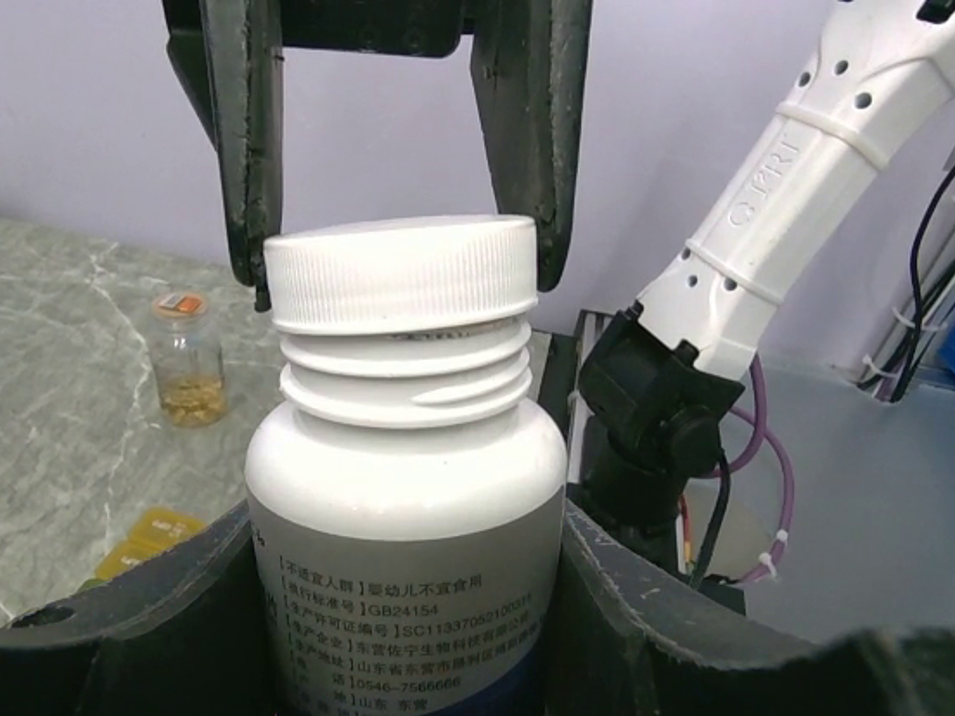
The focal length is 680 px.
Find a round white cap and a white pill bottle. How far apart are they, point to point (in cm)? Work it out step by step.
Round white cap: pixel (440, 272), depth: about 8.1 cm
White pill bottle: pixel (405, 474), depth: about 8.7 cm
Gap in the image plane: about 2.5 cm
Depth gap = 8.7 - 8.1 = 0.6 cm
Total distance = sqrt(gap in the image plane^2 + depth gap^2) = sqrt(2.5^2 + 0.6^2) = 2.6 cm
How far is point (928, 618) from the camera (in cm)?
44.5
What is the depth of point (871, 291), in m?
0.637
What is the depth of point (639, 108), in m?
0.593
